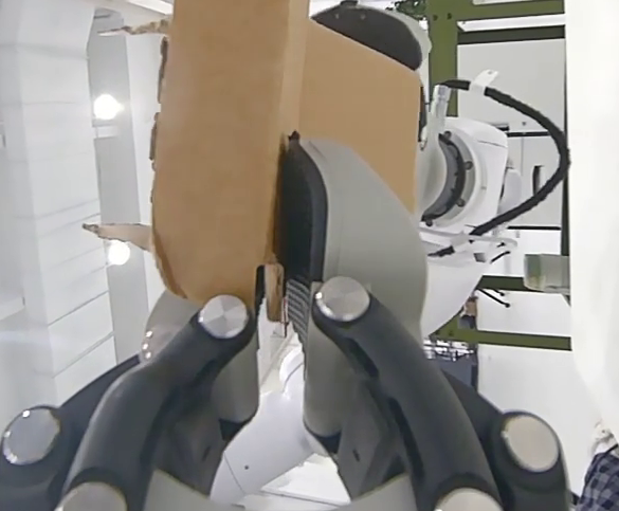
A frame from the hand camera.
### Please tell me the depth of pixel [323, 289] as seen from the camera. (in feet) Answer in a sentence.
The z-distance from the camera to pixel [323, 289] is 0.3 ft.

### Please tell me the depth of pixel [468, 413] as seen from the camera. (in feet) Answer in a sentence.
The z-distance from the camera to pixel [468, 413] is 0.3 ft.

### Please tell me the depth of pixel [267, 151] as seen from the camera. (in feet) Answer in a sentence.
The z-distance from the camera to pixel [267, 151] is 0.3 ft.

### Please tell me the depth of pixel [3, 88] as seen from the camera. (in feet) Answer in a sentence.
The z-distance from the camera to pixel [3, 88] is 14.1 ft.

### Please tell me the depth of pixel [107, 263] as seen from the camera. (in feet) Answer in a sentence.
The z-distance from the camera to pixel [107, 263] is 16.4 ft.

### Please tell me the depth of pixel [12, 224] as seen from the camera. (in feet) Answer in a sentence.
The z-distance from the camera to pixel [12, 224] is 14.8 ft.

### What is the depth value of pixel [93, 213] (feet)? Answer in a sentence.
Pixel [93, 213] is at a depth of 16.1 ft.

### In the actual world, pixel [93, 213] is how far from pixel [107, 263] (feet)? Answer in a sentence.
The real-world distance between pixel [93, 213] and pixel [107, 263] is approximately 1.7 ft.

